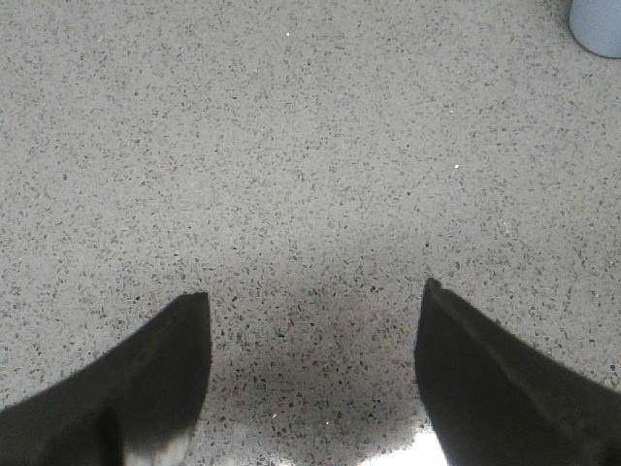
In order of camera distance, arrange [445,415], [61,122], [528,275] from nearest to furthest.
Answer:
[445,415] < [528,275] < [61,122]

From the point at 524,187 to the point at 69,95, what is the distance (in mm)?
298

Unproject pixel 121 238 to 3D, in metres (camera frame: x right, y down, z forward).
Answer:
(-0.112, 0.016, 0.283)

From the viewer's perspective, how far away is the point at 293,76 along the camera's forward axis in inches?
12.64

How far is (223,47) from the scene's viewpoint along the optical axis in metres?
0.331

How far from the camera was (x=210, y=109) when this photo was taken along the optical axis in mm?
314

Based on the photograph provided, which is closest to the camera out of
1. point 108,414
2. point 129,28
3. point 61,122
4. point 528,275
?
point 108,414

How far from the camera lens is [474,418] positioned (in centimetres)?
8.8

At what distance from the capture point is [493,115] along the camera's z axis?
0.307 m

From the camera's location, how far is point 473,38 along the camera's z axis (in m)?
0.328

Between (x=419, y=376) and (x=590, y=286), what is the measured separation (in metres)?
0.200

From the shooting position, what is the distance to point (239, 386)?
0.829 ft

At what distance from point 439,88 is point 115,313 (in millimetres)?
242

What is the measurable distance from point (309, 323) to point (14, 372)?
0.161 metres

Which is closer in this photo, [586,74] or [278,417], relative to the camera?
[278,417]

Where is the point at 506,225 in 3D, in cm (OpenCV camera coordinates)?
(11.4, 0.8, 28.0)

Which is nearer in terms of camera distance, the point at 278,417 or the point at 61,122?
the point at 278,417

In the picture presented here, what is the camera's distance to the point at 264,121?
309 mm

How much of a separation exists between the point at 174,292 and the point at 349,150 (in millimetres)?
136

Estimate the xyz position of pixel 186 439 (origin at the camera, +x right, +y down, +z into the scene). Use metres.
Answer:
(-0.026, 0.047, 0.099)

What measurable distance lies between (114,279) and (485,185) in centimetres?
22.5

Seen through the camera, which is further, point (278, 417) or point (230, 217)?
point (230, 217)

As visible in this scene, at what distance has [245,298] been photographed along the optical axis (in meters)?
0.269
